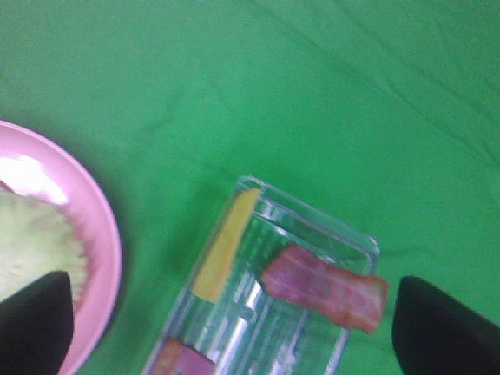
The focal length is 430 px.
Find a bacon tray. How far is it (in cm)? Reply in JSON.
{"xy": [307, 226], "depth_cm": 36.7}
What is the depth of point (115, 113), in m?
0.348
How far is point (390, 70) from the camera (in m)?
0.439
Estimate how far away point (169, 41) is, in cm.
36.9
